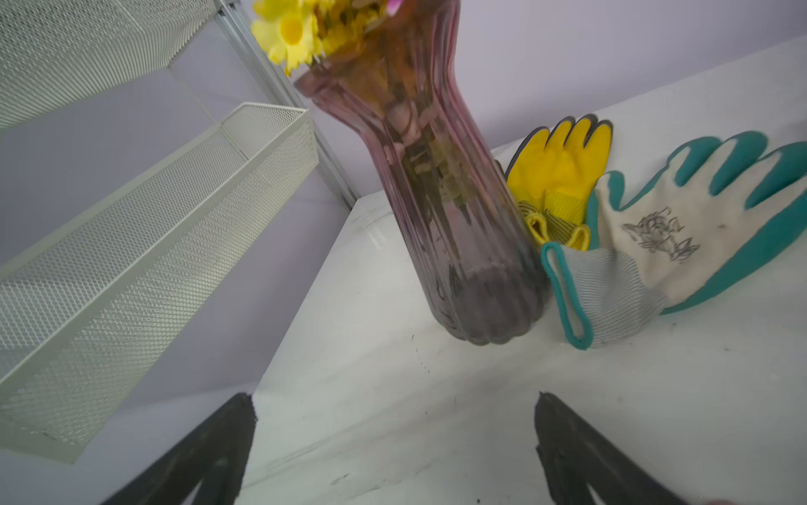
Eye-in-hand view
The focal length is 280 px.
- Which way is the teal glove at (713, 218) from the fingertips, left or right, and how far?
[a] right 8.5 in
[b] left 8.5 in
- [a] right 8.5 in
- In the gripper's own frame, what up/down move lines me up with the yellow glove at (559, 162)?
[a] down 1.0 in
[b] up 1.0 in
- [b] up 1.0 in
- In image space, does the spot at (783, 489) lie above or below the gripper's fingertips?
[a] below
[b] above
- [a] below
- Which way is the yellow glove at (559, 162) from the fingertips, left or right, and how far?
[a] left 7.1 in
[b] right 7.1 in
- [b] right 7.1 in
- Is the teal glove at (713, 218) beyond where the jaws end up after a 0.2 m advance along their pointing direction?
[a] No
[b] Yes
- [a] No
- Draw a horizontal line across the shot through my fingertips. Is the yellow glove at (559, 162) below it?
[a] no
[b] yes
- [a] no
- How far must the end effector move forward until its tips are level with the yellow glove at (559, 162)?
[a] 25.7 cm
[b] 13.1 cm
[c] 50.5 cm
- [a] 25.7 cm
